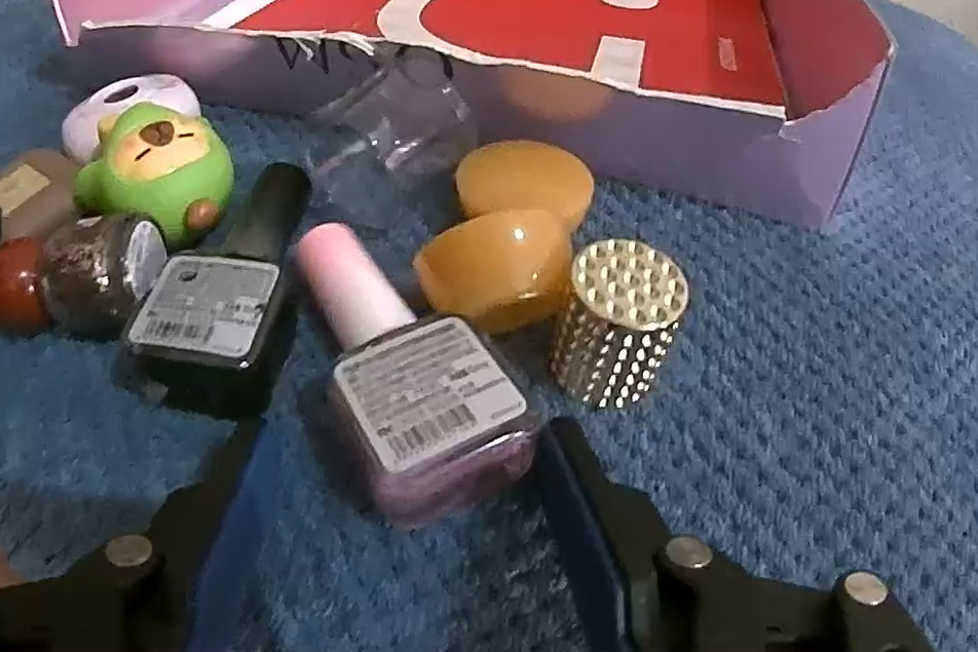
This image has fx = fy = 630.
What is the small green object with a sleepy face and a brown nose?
A toy animal figure
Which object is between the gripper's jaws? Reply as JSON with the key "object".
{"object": "nail polish bottle with a pink cap"}
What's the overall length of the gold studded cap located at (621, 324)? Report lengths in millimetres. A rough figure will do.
close to 37 mm
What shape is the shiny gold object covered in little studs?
Cylindrical
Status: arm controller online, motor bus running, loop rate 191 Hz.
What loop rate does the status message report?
191 Hz
